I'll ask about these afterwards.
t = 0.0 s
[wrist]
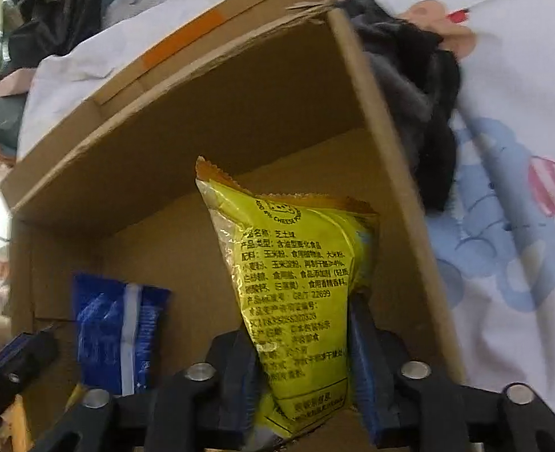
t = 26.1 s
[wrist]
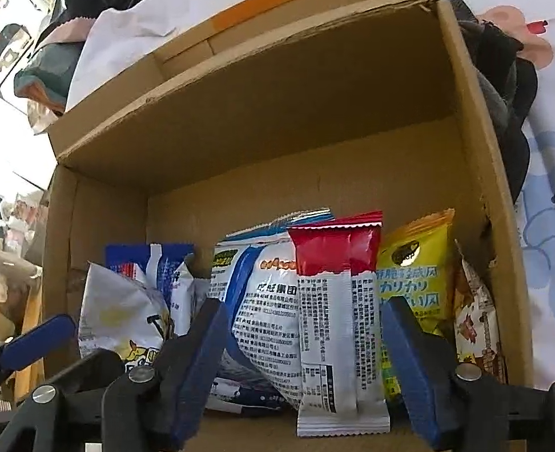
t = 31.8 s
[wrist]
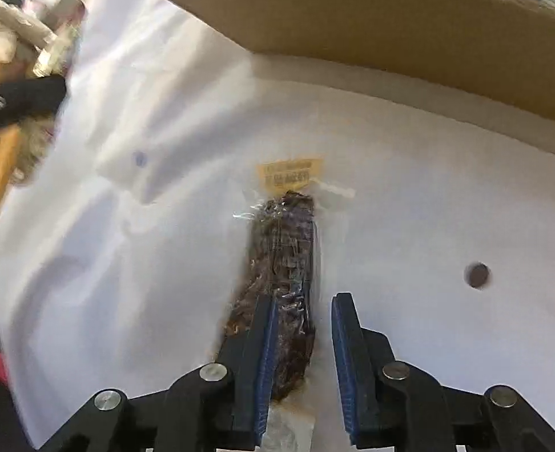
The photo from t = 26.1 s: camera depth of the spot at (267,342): 6.4 inches
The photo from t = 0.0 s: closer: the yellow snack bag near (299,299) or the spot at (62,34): the yellow snack bag near (299,299)
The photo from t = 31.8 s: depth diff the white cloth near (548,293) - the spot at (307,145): -2.0 inches
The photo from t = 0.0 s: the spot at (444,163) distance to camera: 7.3 inches
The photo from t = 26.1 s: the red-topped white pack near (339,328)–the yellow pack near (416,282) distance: 1.6 inches
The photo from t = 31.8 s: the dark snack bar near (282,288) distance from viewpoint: 5.3 inches
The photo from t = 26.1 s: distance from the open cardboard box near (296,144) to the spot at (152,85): 8.3 inches
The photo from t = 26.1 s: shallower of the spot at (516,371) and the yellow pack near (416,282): the spot at (516,371)
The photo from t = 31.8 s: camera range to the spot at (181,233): 6.8 inches
